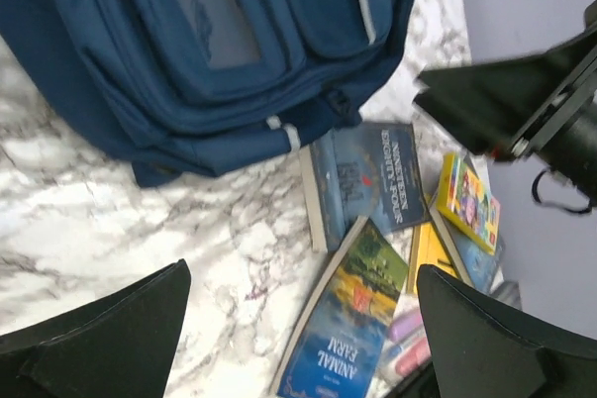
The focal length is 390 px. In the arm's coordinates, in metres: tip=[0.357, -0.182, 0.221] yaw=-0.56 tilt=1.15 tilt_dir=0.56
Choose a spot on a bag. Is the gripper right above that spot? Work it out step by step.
Bag: pixel (201, 77)
Going straight down, the gripper lands at: (122, 266)
Gap right in the picture: about 0.010 m
Gap up in the picture: about 0.118 m
Picture right, in the arm's axes = (cos(yaw), sin(yaw)) = (cos(-0.56), sin(-0.56)) = (0.847, -0.531)
Picture up, in the arm's axes = (-sin(yaw), cos(yaw)) = (0.531, 0.847)
Move = gap right * picture right + gap up * picture up = 0.010 * (0.847, -0.531) + 0.118 * (0.531, 0.847) = (0.071, 0.095) m
New position = tip + move = (0.357, -0.182) + (0.071, 0.095) = (0.428, -0.087) m
Length of the move = sqrt(0.071^2 + 0.095^2) = 0.119 m
Lined up (within 0.02 m)? 0.119 >= 0.02, so no
